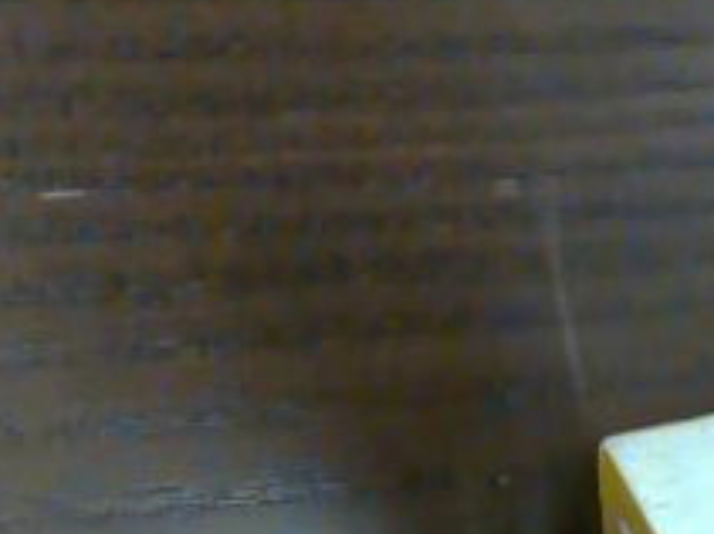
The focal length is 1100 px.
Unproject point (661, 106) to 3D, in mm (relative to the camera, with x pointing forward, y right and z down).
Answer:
(80, 23, -12)

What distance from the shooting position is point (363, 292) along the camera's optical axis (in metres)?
0.083

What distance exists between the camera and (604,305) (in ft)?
0.282

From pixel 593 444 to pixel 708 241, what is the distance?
20 millimetres

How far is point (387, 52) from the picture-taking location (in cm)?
7.7

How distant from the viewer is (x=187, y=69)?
0.076 meters

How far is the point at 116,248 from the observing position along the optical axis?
0.263 feet

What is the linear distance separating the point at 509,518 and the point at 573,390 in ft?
0.042

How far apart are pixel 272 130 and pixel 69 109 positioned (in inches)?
0.52

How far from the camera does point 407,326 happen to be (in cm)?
8.5

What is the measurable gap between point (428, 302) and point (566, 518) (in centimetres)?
2.4

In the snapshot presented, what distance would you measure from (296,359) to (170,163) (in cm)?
1.8

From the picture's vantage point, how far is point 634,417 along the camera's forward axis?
90 mm

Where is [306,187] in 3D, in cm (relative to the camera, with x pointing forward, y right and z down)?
(8.0, -0.3, -0.6)

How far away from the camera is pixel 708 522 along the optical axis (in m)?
0.080

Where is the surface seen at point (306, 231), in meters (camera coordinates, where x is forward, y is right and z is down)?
(0.081, -0.003, -0.003)

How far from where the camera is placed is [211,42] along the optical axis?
2.97 inches

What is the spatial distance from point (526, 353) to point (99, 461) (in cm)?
3.3
